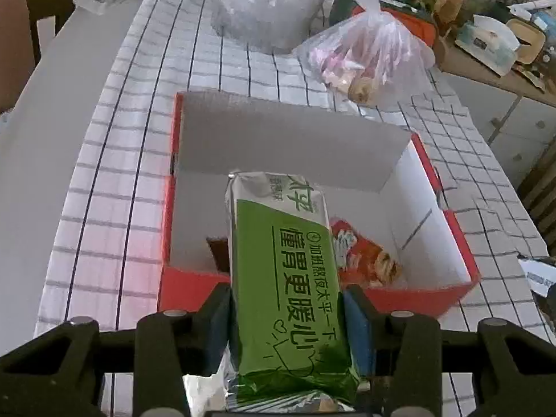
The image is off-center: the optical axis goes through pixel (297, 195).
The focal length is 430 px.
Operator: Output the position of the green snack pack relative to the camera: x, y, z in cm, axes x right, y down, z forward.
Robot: 0.1, 4.4, 12.4
